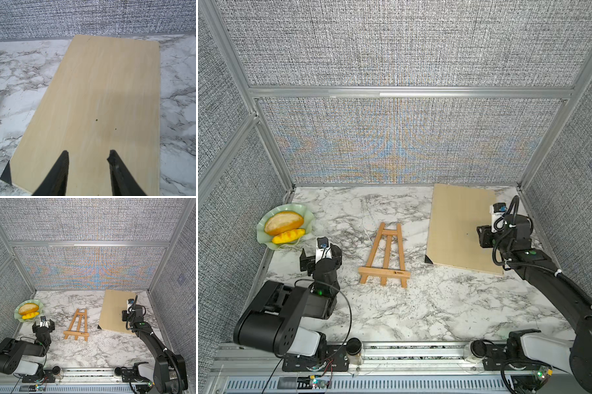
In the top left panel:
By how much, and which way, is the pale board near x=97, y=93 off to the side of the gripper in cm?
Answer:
Just about 2.1 centimetres right.
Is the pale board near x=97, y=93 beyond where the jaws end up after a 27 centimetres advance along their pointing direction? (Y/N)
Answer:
N.
